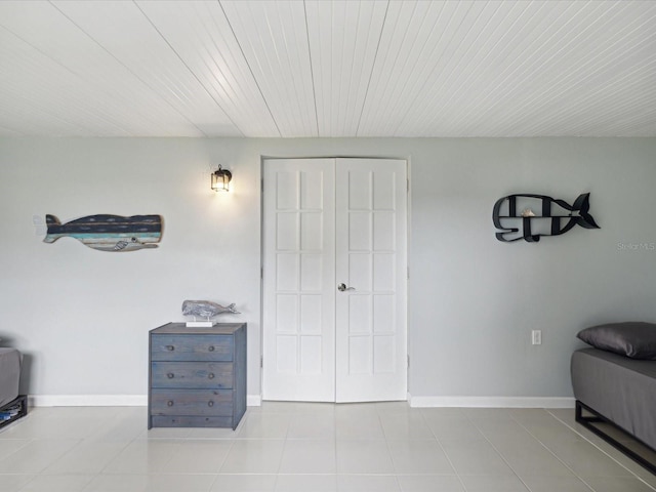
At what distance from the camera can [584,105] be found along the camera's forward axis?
2658 millimetres

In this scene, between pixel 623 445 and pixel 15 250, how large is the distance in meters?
5.00

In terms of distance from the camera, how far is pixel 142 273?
3406mm

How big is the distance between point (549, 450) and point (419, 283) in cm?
148

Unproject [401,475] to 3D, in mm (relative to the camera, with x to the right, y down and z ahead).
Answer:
(441, 1378, 2346)

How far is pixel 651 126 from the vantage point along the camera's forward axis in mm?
3080

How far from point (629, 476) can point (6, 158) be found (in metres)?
5.20

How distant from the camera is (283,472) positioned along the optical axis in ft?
7.79

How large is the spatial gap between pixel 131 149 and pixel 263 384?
239cm

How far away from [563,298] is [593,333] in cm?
38

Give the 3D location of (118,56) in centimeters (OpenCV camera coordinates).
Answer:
(-109, -99, 203)

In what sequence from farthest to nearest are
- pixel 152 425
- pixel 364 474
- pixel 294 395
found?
1. pixel 294 395
2. pixel 152 425
3. pixel 364 474

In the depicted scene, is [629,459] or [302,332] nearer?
[629,459]

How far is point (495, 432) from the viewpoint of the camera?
115 inches

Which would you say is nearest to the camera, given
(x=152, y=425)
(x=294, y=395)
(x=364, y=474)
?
(x=364, y=474)

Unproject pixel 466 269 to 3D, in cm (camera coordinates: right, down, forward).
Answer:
(121, 20, 340)

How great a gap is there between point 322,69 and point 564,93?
5.11ft

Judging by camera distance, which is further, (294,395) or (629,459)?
(294,395)

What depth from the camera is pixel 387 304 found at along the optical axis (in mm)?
3502

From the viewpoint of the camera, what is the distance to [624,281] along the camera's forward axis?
11.0ft

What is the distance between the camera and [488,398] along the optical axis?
11.0 feet

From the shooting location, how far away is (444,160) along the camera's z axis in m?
3.44

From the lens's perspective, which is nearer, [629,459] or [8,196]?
[629,459]
